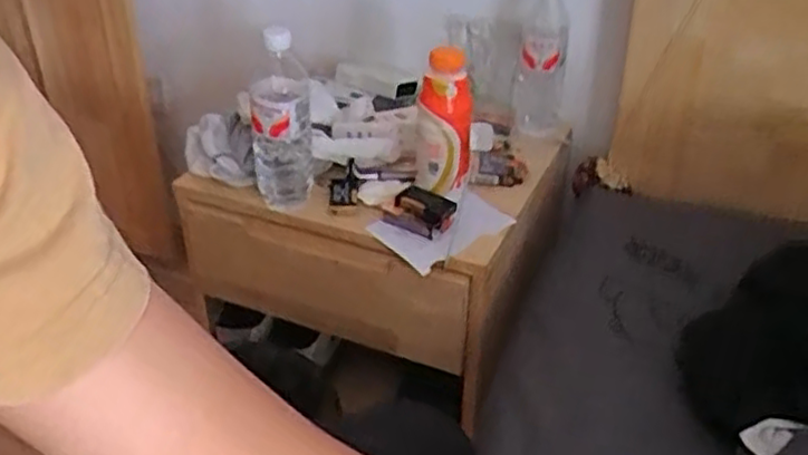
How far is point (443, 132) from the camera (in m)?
0.92
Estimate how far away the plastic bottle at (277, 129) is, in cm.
94.4
